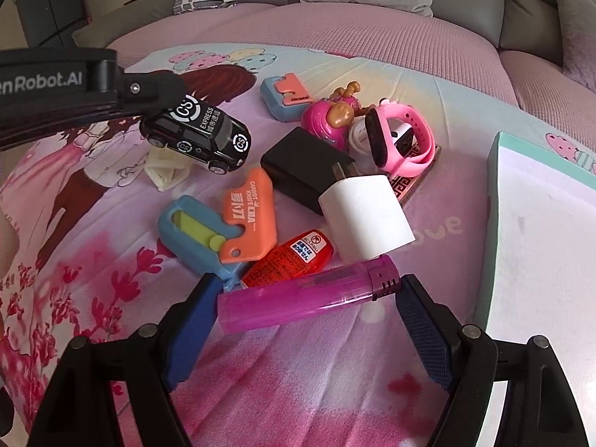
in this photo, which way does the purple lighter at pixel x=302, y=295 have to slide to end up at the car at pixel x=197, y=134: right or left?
Left.

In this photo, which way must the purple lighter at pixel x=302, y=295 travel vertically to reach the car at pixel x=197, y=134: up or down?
Up.

